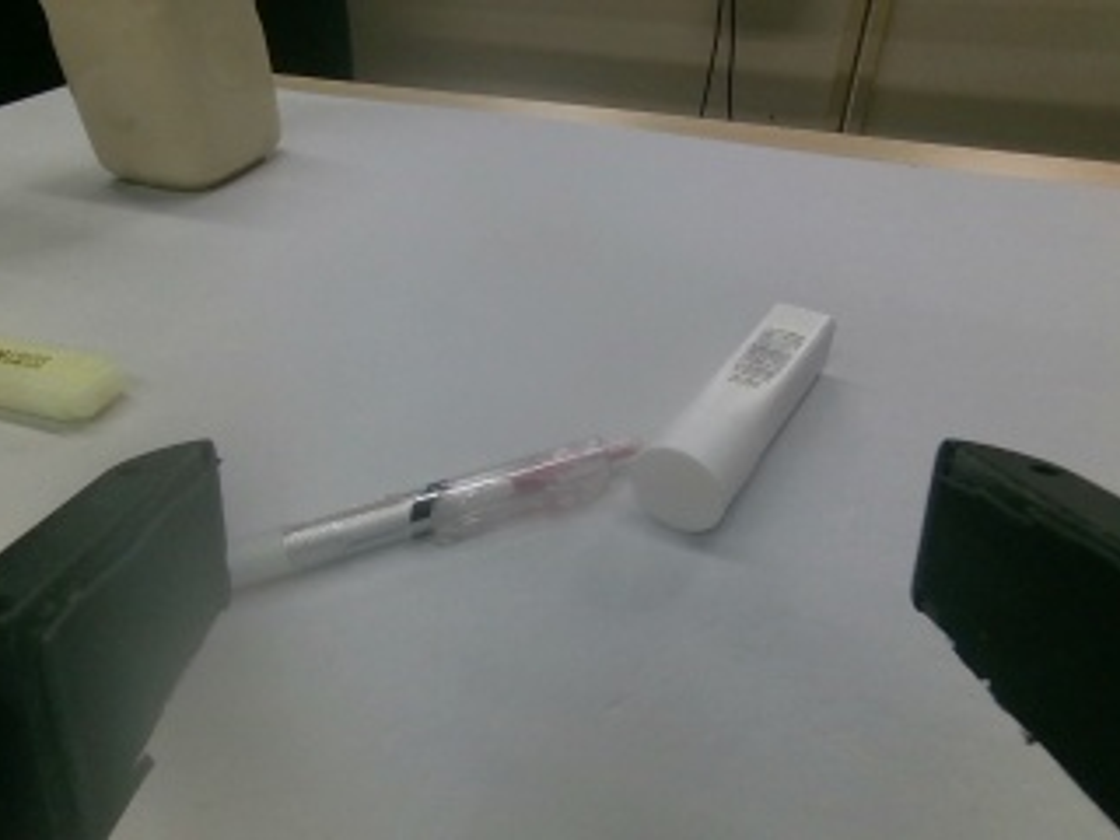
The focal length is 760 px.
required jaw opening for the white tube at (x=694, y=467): 0.022 m
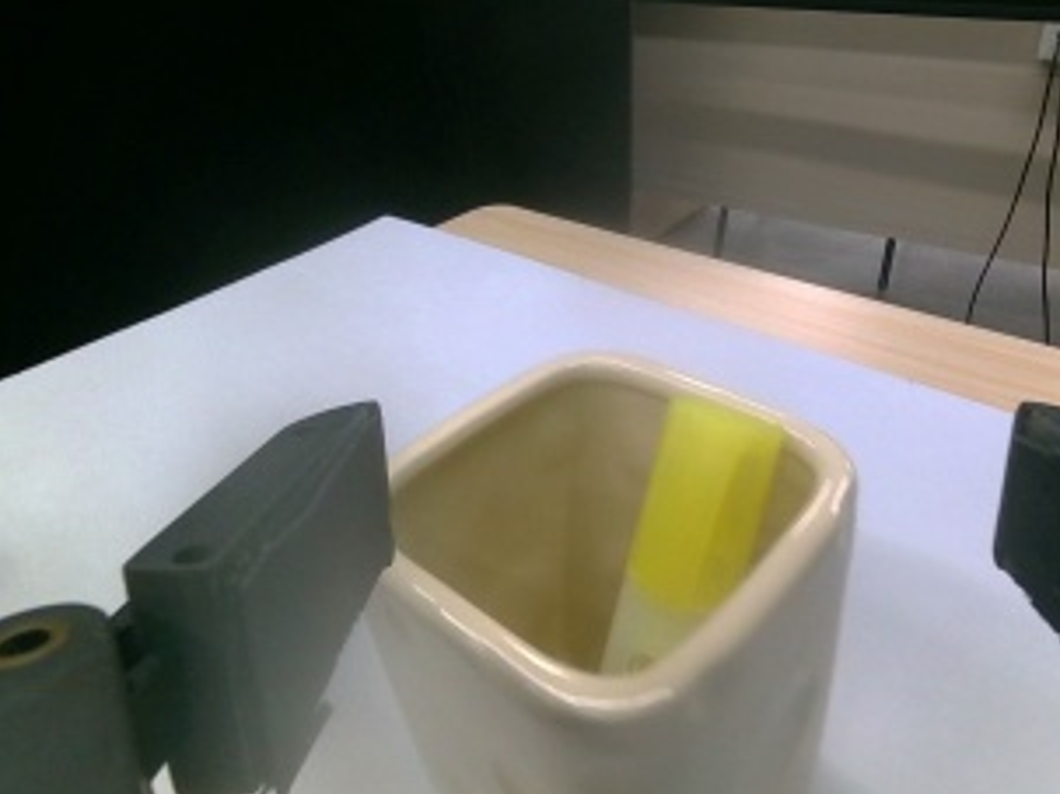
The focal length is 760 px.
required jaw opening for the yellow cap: 0.024 m
